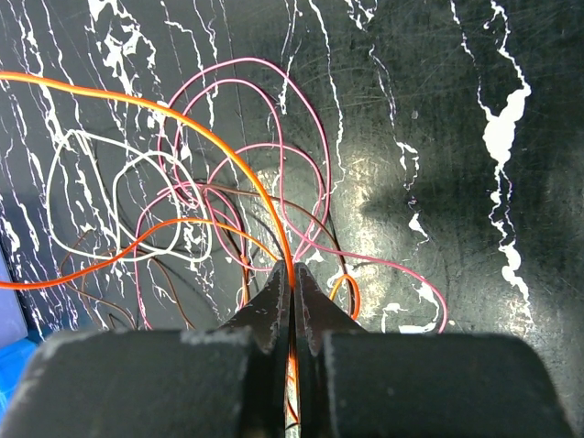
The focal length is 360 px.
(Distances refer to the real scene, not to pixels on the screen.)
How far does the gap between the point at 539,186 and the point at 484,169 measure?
0.02 m

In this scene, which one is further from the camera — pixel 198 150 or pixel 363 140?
pixel 198 150

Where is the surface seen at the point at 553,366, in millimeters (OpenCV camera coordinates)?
(113, 64, 152)

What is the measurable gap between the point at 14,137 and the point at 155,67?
0.697 feet

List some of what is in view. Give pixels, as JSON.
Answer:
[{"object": "orange cable", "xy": [182, 117]}]

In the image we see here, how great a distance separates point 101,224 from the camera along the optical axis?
302mm

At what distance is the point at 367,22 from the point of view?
152mm

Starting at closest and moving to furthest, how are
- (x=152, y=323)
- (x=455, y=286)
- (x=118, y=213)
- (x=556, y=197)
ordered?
1. (x=556, y=197)
2. (x=455, y=286)
3. (x=118, y=213)
4. (x=152, y=323)

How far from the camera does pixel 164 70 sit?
0.22 metres

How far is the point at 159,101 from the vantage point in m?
0.23

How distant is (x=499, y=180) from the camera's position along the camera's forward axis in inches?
5.63

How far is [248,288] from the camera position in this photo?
23.3 centimetres

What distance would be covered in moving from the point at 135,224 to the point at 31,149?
0.14 meters

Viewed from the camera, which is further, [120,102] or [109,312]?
[109,312]

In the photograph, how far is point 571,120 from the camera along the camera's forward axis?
0.13m

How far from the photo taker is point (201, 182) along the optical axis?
0.23 meters

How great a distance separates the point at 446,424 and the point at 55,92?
0.34m

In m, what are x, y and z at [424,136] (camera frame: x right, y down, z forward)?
(0.057, -0.035, 0.153)
